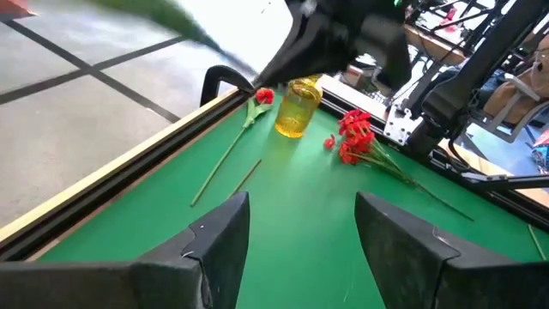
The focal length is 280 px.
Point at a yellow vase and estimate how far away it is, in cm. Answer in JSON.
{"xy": [304, 94], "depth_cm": 48.3}
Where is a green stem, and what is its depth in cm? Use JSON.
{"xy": [216, 167], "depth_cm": 41.4}
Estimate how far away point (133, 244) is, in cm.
30.3
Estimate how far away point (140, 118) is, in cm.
163.0
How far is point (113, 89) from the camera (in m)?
1.742
